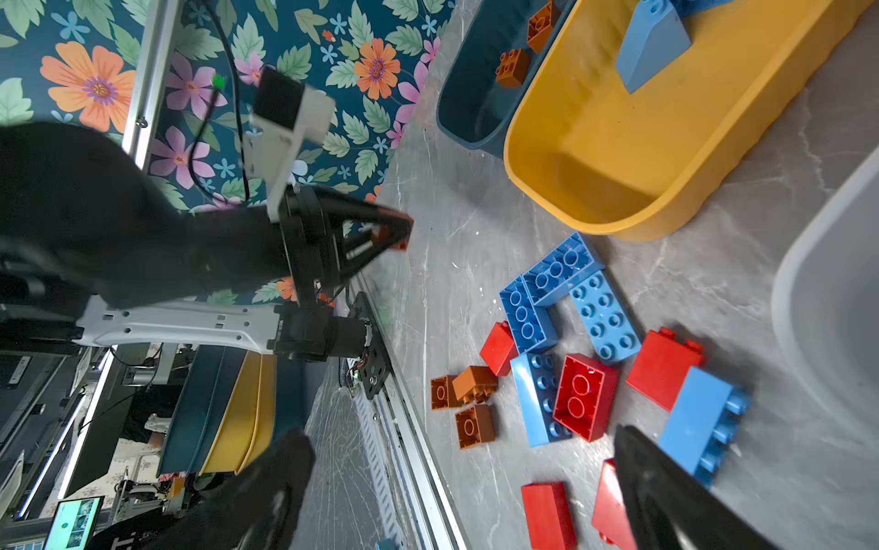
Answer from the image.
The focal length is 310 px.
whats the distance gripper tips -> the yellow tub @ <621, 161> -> Around 10.0 in.
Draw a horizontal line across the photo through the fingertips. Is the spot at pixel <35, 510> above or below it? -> Below.
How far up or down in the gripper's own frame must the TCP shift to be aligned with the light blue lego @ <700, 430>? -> 2.3 in down.
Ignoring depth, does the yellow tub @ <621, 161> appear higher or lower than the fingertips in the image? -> Higher.
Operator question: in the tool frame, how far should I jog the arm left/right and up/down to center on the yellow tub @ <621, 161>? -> 5.5 in right; 1.8 in up.
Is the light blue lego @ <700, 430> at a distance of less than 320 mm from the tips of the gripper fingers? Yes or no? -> Yes.
